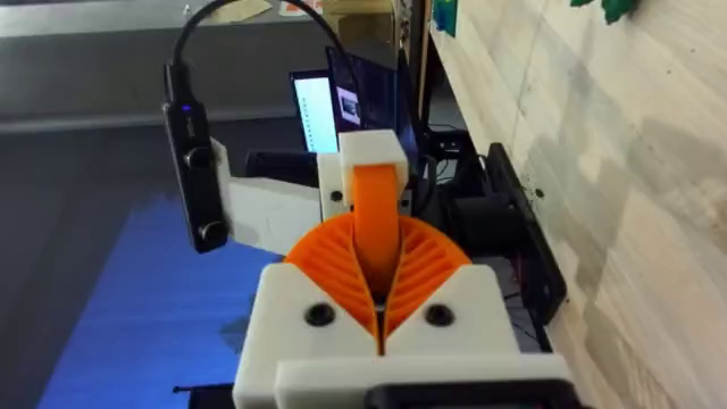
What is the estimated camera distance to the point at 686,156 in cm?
21.8

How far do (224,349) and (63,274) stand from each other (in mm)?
1040

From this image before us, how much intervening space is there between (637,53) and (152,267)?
2443 millimetres

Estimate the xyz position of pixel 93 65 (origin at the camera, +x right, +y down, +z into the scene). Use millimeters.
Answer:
(-1935, -939, 2923)

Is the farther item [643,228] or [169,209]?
[169,209]

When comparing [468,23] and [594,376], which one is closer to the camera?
[594,376]

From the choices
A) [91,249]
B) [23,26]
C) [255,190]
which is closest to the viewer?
[255,190]

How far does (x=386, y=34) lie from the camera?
2.38m

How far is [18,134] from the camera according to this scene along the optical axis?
117.85 inches

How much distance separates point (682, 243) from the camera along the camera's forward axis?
225 millimetres

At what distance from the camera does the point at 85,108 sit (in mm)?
3056

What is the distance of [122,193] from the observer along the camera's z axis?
2612 millimetres

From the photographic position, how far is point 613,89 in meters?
0.27

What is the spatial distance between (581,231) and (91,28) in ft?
11.42

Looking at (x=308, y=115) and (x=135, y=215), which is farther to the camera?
(x=135, y=215)

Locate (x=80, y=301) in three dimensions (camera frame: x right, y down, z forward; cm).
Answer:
(-146.5, 52.6, 210.8)

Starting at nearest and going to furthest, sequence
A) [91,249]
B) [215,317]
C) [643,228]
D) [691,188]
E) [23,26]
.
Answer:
1. [691,188]
2. [643,228]
3. [215,317]
4. [91,249]
5. [23,26]

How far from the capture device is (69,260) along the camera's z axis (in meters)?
2.27

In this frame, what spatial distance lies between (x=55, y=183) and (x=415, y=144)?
8.923ft

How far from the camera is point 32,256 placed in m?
2.29

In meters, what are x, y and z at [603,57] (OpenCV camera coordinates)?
(0.161, -0.097, 0.284)

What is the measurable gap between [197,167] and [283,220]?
0.07 metres

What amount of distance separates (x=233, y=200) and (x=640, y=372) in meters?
0.30
